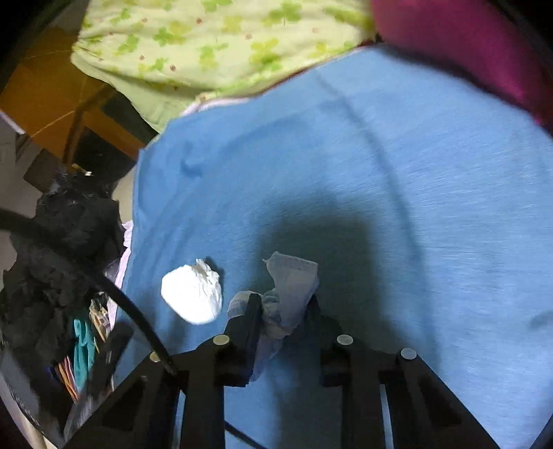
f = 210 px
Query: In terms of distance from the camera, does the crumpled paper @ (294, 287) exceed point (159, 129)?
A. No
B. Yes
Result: A
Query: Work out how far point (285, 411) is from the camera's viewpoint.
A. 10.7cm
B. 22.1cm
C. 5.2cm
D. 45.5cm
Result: A
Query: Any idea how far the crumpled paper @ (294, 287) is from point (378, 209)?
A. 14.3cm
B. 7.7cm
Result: B
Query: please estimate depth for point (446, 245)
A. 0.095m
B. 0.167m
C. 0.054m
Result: A
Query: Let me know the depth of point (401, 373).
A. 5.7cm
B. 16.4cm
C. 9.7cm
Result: A
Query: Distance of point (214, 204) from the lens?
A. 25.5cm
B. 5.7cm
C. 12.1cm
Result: A
